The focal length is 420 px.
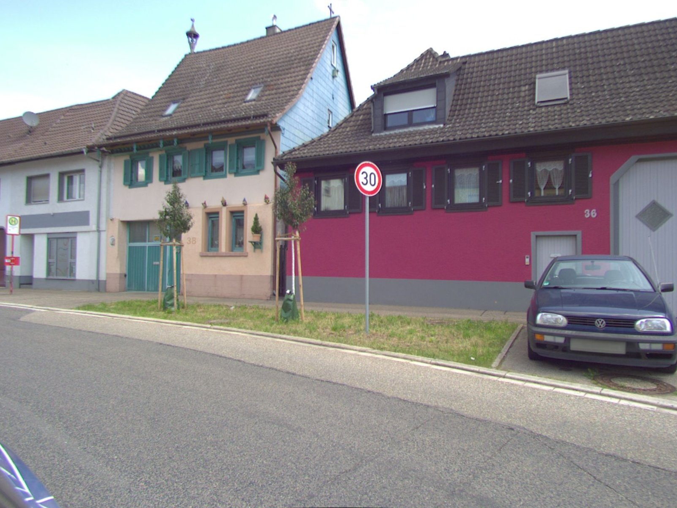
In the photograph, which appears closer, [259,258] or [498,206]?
[498,206]

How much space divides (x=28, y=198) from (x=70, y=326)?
1500 centimetres

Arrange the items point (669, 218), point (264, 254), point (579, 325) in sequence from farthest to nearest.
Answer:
point (264, 254), point (669, 218), point (579, 325)

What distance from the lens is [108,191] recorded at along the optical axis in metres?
18.2

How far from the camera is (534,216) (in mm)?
10758

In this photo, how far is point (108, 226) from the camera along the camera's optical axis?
18.1 m

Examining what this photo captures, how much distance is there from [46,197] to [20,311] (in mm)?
9845

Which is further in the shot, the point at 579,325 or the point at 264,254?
the point at 264,254

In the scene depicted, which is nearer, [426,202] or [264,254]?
[426,202]

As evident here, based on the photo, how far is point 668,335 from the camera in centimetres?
460

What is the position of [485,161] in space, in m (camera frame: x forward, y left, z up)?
(11.28, -3.98, 2.41)

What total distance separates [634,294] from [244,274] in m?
11.9

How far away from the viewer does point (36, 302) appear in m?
14.5

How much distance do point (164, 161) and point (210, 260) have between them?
4.67 m

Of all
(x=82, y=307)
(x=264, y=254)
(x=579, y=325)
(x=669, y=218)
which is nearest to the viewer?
(x=579, y=325)

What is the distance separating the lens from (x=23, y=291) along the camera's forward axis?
19924 mm

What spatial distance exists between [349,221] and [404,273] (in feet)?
7.69

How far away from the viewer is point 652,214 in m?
9.81

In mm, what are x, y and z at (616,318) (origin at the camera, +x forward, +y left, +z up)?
(4751, -3168, -711)

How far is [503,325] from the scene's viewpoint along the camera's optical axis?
8467 mm

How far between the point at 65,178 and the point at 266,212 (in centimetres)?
1167

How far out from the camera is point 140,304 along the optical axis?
1365 centimetres

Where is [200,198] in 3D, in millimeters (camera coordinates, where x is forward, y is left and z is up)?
(16047, 5195, 2033)
